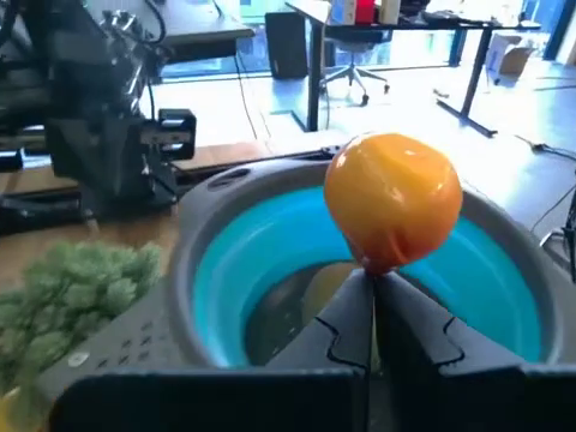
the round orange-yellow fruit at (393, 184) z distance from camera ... 8.4 cm
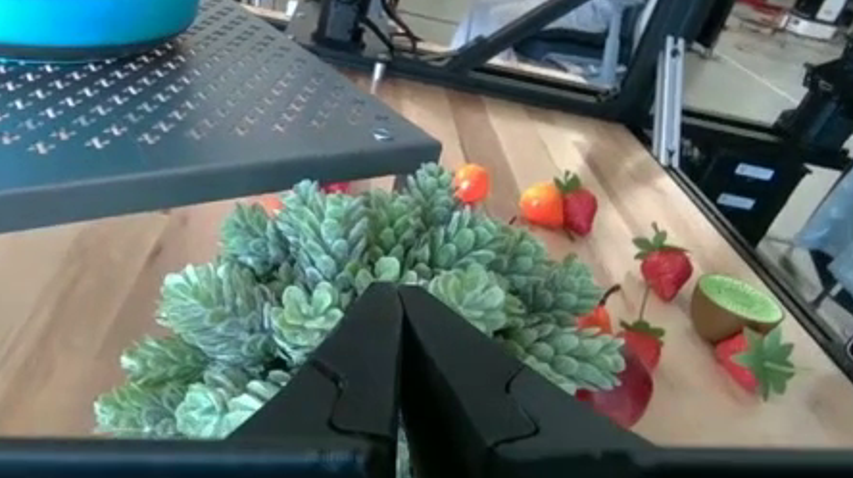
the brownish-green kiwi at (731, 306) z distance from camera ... 41.0 cm
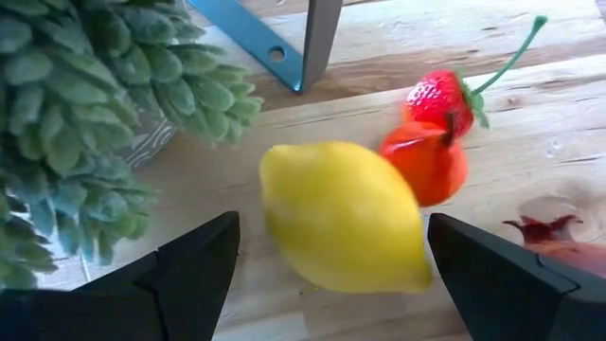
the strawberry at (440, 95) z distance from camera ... 12.1 cm
